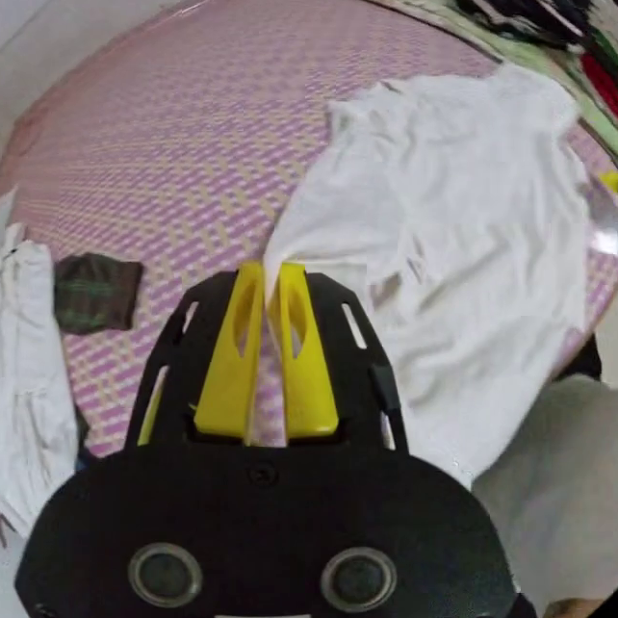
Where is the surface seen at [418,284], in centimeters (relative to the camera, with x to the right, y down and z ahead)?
(13.9, -2.8, 33.2)

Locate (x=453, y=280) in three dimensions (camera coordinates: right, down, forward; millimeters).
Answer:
(193, -32, 335)

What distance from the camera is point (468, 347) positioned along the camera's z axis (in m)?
0.315

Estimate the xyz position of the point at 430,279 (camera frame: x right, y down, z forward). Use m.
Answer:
(0.159, -0.034, 0.336)

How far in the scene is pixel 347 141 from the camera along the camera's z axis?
1.307 ft

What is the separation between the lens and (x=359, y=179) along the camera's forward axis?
37.7 cm

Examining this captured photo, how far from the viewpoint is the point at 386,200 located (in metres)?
0.365

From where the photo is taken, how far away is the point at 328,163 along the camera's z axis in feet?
1.262

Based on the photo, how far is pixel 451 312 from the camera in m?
0.325

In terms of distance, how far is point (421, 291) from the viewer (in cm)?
33.2

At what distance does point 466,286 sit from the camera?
12.97 inches

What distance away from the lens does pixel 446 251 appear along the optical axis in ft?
1.128
